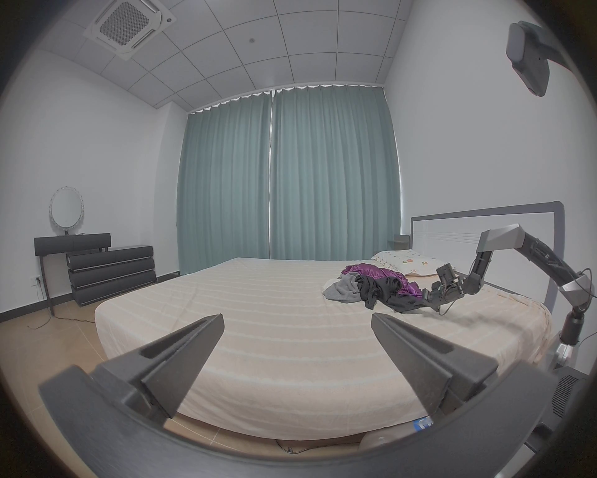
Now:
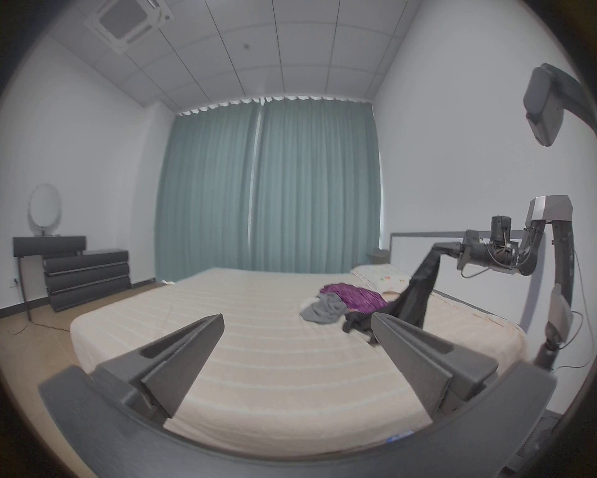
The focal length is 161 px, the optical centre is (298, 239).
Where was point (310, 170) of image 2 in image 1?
[327, 158]
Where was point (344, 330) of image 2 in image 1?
[368, 307]
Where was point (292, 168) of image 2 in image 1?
[308, 157]
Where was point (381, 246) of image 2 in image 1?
[401, 232]
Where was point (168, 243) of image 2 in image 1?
[191, 237]
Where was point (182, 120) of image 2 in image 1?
[195, 118]
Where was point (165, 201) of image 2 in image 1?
[185, 197]
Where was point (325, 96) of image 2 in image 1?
[335, 84]
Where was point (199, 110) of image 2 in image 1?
[211, 107]
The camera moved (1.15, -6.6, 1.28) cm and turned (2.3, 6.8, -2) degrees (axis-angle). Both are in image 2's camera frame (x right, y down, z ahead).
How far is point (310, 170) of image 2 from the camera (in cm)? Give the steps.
Match in image 1: (327, 158)
Lens distortion: too large to triangulate
Depth ≈ 195.5 cm
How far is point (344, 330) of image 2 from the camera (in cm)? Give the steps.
Match in image 1: (368, 307)
Lens distortion: too large to triangulate
Depth ≈ 60.4 cm
